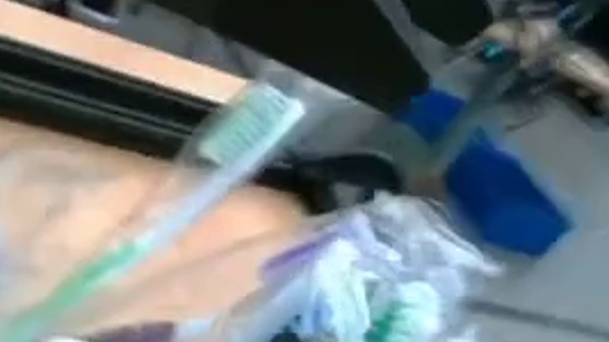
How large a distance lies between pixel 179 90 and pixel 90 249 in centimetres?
19.1

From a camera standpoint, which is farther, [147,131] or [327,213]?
[327,213]

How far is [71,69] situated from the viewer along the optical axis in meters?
0.48

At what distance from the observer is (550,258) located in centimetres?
329.5

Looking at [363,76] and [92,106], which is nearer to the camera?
[363,76]

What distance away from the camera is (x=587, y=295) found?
3156mm

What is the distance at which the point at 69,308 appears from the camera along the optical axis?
1.096ft

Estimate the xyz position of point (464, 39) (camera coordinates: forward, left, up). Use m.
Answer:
(0.162, -0.033, 0.027)

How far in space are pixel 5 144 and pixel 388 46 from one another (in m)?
0.35

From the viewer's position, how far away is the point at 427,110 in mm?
3361

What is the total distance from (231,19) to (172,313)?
267mm

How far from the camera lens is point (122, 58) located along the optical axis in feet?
1.86

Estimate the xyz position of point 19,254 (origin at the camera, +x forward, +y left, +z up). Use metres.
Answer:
(0.347, 0.140, -0.041)

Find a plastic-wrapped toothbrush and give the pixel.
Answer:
(388,288)

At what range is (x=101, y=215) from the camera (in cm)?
40.9

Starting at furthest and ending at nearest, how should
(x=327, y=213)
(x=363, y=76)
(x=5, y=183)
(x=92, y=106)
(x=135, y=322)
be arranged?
1. (x=327, y=213)
2. (x=92, y=106)
3. (x=5, y=183)
4. (x=135, y=322)
5. (x=363, y=76)

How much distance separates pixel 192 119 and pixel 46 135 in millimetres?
114

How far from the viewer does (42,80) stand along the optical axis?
1.537 feet
